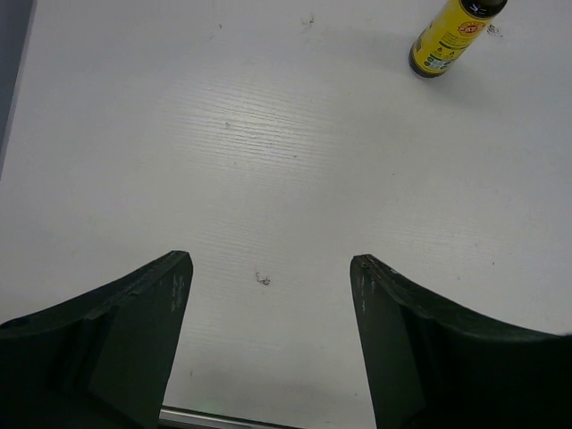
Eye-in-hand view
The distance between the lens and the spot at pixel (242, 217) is 35.0 centimeters.
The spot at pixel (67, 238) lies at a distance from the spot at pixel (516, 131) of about 47.1 centimeters.
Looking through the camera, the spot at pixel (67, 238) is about 34.7 centimeters away.
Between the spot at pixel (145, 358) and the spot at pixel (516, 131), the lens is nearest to the spot at pixel (145, 358).
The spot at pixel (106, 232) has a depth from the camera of 34.7 centimeters.
